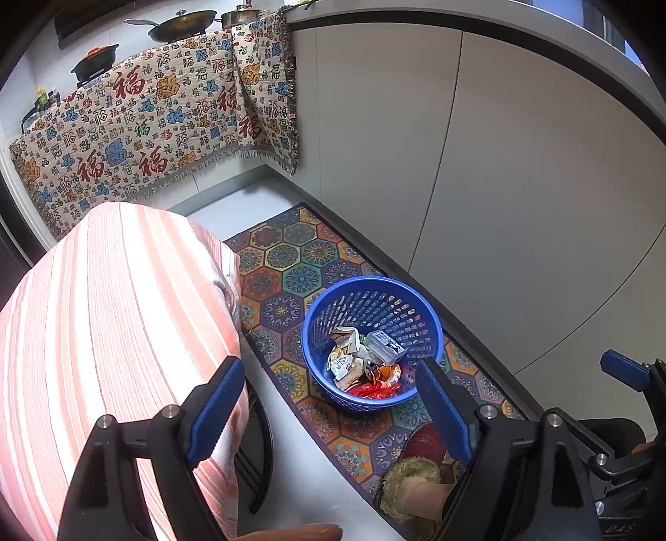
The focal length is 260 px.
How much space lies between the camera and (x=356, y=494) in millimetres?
447

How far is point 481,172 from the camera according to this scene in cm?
35.9

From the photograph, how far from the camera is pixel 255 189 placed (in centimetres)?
116.0

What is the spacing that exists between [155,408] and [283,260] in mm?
743

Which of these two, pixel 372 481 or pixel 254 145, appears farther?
pixel 254 145

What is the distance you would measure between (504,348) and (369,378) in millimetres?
344

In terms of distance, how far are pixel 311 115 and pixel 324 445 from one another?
91.3cm

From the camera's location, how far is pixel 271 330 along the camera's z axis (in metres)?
0.71

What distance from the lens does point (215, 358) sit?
0.19 m

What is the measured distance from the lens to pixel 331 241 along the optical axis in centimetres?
92.9

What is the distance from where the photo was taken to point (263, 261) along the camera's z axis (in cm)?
87.3

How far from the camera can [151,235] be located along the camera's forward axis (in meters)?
0.27

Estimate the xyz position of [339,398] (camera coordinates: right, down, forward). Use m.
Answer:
(0.017, 0.175, 0.373)

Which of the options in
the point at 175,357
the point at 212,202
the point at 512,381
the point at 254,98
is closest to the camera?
the point at 175,357

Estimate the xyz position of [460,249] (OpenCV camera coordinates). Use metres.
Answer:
(0.286, -0.082, 0.498)

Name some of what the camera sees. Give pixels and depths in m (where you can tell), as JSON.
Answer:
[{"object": "grey cabinet fronts", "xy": [520, 187], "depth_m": 0.309}, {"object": "patterned rug", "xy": [287, 266], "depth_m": 0.856}, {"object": "striped pink cloth", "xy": [108, 333]}, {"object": "small printed carton", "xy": [385, 343], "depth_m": 0.571}, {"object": "blue basket", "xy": [428, 328], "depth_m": 0.461}]

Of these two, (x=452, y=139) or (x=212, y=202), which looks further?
(x=212, y=202)

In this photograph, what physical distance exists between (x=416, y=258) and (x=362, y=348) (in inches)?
10.66
